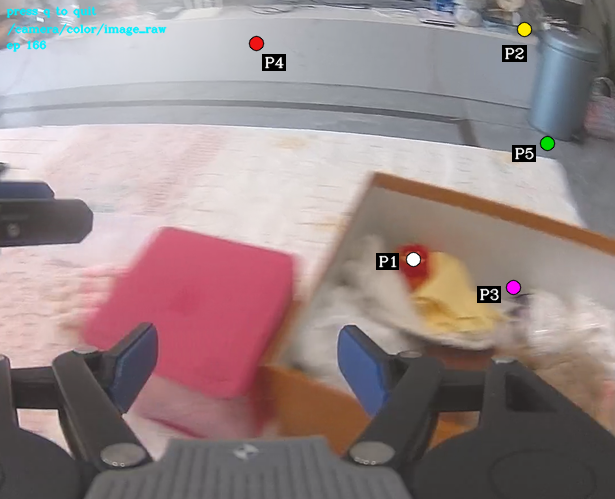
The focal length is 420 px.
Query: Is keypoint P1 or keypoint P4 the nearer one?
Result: Keypoint P1.
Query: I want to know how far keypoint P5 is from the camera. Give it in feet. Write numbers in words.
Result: Five feet.
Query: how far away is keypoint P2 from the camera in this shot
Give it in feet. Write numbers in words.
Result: Five feet.
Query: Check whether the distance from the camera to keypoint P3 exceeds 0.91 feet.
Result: Yes.
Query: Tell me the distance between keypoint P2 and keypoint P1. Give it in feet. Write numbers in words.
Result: Five feet.
